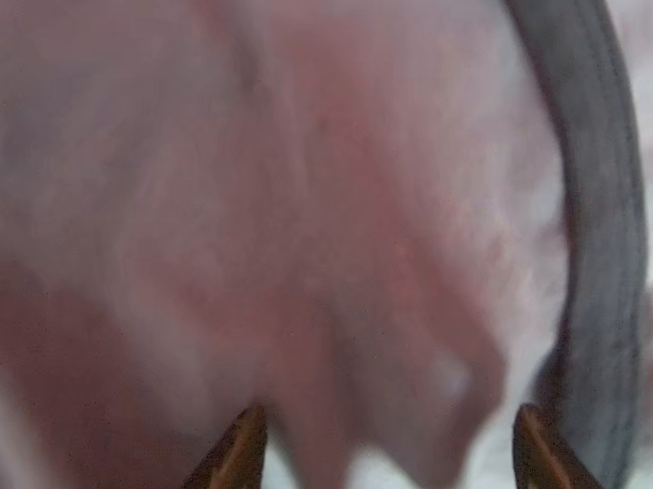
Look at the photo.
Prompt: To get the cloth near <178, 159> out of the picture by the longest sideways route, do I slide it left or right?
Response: right

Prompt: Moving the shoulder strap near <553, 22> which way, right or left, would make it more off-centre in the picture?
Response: right

